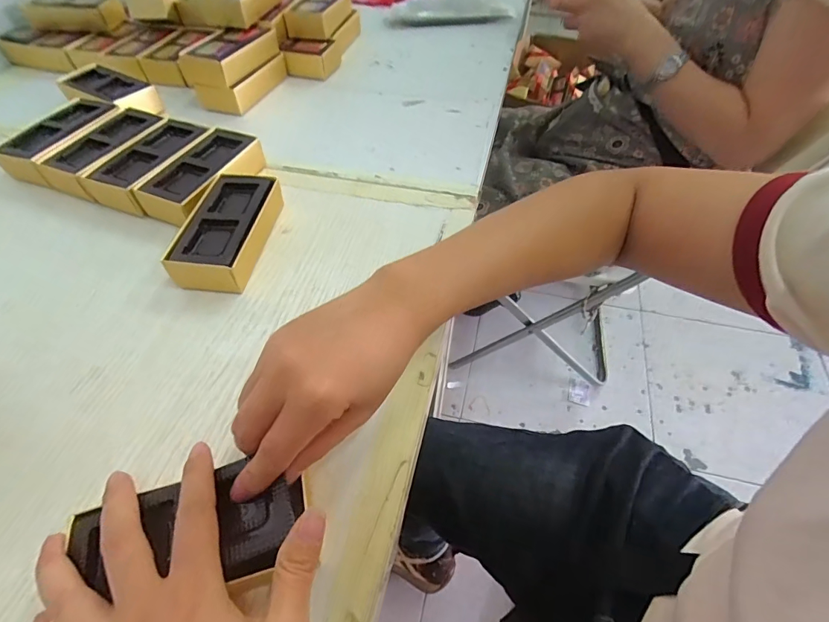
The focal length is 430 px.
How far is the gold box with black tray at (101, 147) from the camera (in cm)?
44.2
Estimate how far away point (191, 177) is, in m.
0.400
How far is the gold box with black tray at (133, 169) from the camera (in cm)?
42.7
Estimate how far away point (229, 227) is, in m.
0.350
